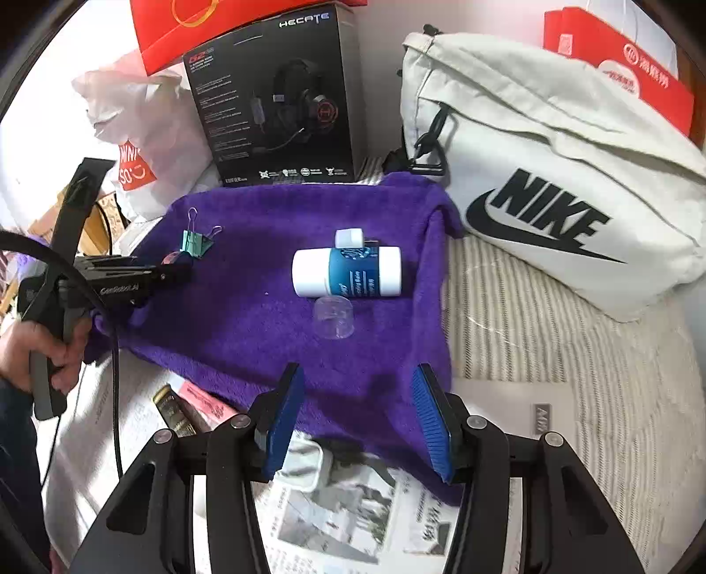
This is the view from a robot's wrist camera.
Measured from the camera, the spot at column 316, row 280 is 18.5 cm away.
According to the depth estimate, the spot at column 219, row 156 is 31.4 cm from the camera.
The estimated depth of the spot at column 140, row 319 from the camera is 21.4 cm.
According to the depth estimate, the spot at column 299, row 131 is 27.5 cm from the camera.
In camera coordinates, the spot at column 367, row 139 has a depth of 35.3 cm.
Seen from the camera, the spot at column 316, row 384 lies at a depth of 16.6 cm.
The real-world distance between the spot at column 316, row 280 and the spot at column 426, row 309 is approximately 7.7 cm.
